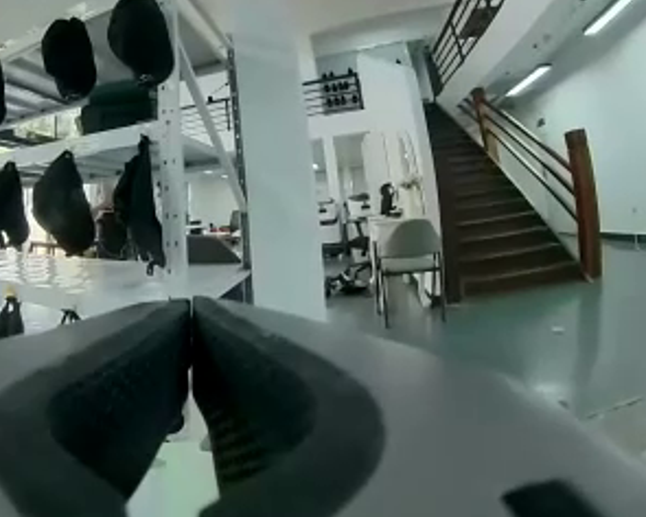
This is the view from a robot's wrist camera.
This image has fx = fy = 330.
<question>camera to point <88, 139> distance pls
Measure in mm.</question>
<answer>620</answer>
<question>i need the depth for point <101, 303>
Measure in mm.</question>
<answer>690</answer>
<question>How far is point <480, 121> from where the picture was taken in mm?</question>
<answer>4498</answer>
<question>Measure how far point <443, 345> and point <101, 303> are from each other. Measure in mm.</question>
<answer>1941</answer>
<question>Say the depth of point <7, 224>. Measure in mm.</question>
<answer>643</answer>
<question>What is the depth value of point <443, 345> in mm?</question>
<answer>2152</answer>
